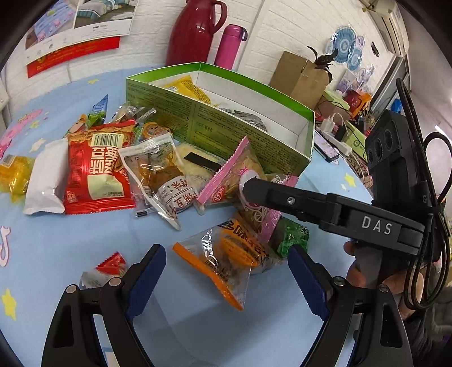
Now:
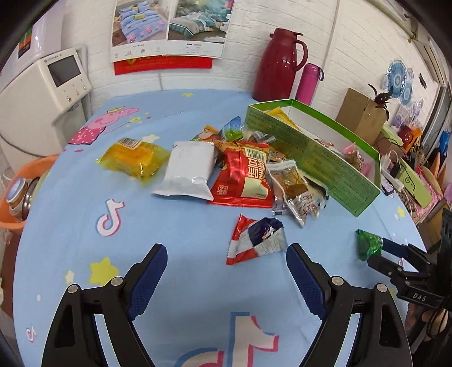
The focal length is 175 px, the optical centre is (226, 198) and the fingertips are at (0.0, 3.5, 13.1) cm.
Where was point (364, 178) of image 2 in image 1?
[280, 143]
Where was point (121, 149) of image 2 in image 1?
[1, 170]
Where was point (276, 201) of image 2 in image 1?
[134, 198]
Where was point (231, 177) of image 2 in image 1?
[73, 179]
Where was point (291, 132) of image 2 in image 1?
[170, 97]
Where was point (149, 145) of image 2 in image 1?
[20, 159]
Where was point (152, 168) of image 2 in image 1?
[22, 185]
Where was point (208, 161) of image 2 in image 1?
[60, 163]
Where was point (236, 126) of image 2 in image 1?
[99, 107]
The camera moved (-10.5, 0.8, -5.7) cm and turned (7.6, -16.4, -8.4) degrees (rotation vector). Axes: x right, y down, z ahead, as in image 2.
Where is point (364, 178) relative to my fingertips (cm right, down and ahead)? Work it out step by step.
Same point in image 1: (280, 143)
Lens distortion: too large to triangulate
Depth by eye ≈ 20.3 cm
Right of the camera ≈ 20.9 cm
Down from the camera ≈ -3.1 cm
Offset = (right, down, depth) - fingertips = (20.9, -3.1, 20.3) - (0.0, 3.5, 13.1) = (20.9, -6.6, 7.2) cm
Between the fingers? no
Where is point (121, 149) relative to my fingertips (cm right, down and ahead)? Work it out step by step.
Same point in image 1: (1, 170)
Lens distortion: too large to triangulate
Depth by eye ≈ 21.2 cm
Right of the camera ≈ -15.2 cm
Down from the camera ≈ -7.1 cm
Offset = (right, down, depth) - fingertips = (-15.2, -7.1, 21.2) - (0.0, 3.5, 13.1) = (-15.2, -10.6, 8.1) cm
Between the fingers? no
